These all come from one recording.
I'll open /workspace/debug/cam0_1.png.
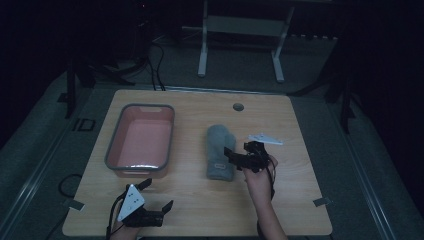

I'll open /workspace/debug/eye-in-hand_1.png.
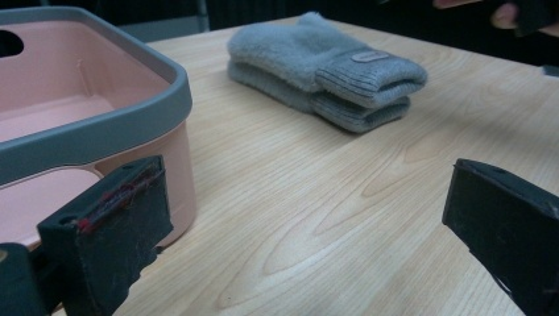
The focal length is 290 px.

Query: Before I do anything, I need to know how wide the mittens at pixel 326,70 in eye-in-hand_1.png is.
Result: Roughly 3.7 inches.
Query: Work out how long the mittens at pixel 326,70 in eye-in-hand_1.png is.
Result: Roughly 8.0 inches.
